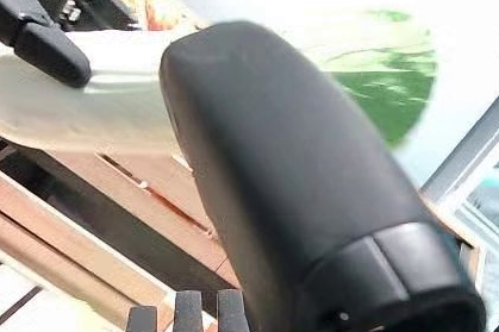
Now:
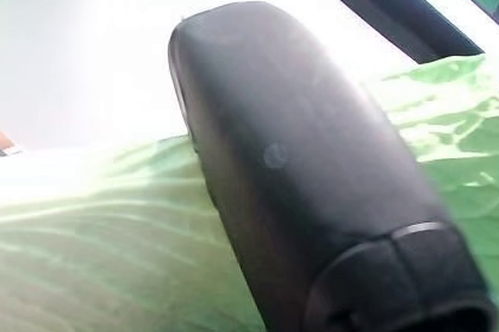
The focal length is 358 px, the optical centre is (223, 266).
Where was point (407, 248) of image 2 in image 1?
moved
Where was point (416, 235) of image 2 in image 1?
moved
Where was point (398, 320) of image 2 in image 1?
on the gripper
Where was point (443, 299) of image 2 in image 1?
on the gripper
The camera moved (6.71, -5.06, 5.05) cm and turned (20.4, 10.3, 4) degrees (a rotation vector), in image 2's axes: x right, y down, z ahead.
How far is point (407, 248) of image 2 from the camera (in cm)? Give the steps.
Match in image 1: it moved, so can't triangulate
Depth: about 5.3 cm
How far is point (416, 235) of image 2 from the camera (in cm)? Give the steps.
Match in image 1: it moved, so can't triangulate
Depth: about 5.3 cm
